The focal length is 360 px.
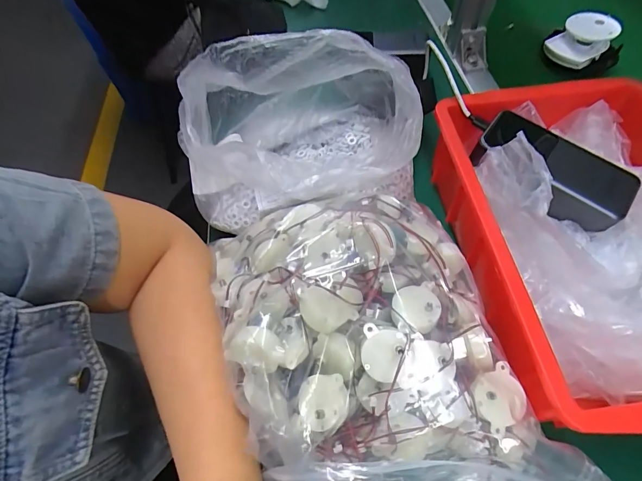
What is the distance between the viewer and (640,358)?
0.24 metres

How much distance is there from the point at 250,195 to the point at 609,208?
305mm

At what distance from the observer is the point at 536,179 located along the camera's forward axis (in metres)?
0.25

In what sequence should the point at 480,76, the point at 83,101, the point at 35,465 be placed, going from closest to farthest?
the point at 35,465, the point at 480,76, the point at 83,101

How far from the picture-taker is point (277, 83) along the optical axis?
0.29 m

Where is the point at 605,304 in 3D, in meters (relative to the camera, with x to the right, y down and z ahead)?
(0.226, 0.051, 0.289)

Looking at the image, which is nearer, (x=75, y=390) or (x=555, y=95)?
(x=75, y=390)

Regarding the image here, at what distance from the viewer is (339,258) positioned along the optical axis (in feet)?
0.74

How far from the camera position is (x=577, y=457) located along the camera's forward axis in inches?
9.13

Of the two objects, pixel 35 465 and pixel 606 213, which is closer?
pixel 35 465

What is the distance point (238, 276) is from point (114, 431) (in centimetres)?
15.4

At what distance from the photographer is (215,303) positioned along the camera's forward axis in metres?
0.27

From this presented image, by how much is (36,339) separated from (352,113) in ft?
1.07

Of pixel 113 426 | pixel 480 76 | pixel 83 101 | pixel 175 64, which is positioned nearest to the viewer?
pixel 113 426

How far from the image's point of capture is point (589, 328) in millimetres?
249

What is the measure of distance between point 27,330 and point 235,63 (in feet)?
0.70

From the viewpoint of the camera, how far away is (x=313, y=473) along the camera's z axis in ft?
0.65

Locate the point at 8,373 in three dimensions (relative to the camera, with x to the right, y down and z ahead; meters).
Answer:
(-0.176, 0.075, 0.204)

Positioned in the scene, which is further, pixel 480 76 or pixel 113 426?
pixel 480 76

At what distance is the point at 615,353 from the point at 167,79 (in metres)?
1.18

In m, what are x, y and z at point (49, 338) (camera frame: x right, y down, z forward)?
(-0.167, 0.060, 0.224)

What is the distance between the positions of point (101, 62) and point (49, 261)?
1437 millimetres

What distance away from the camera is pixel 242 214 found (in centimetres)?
35.1
